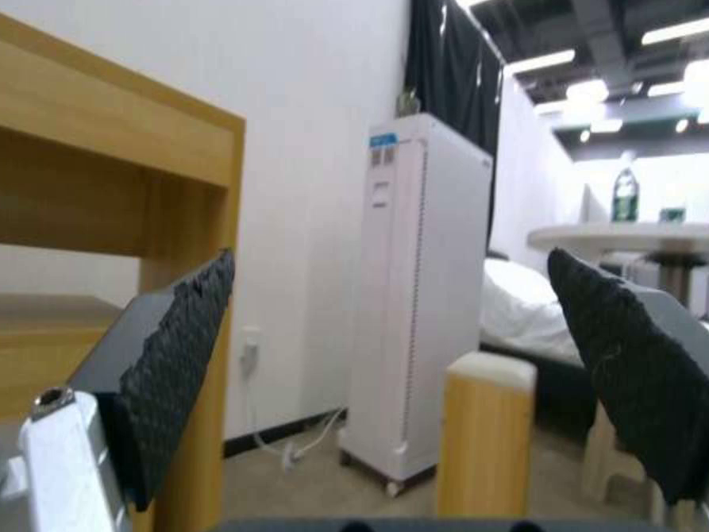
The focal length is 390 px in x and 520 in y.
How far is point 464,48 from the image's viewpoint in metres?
2.626

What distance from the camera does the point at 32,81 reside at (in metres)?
0.486

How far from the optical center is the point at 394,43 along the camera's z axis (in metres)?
2.103

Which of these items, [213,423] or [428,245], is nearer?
[213,423]

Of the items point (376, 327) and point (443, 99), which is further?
point (443, 99)

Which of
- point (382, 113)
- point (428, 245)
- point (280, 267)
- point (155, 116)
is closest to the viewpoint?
point (155, 116)

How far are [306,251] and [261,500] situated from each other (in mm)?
775

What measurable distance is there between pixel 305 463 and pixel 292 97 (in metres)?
1.108

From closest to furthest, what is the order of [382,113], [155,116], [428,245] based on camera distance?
[155,116]
[428,245]
[382,113]

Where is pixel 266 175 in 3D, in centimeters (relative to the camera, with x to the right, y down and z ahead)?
(-34.9, -27.1, 154.0)

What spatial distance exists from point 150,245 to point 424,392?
922mm

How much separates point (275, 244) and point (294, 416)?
579mm

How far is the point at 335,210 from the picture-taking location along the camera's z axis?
71.44 inches

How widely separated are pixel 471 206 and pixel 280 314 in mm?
834

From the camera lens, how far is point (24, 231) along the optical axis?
699mm

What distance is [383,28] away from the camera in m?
2.031

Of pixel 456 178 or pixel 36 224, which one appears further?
pixel 456 178

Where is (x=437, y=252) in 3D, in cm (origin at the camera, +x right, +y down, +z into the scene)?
(28.4, -3.4, 132.0)

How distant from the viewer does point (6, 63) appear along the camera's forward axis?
46.8 cm

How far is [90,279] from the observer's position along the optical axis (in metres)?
1.112

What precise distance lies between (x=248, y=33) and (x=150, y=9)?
35.3 cm

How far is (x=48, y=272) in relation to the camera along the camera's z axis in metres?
1.043

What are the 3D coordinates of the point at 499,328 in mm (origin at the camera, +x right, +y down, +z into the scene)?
(832, 267, 2188)
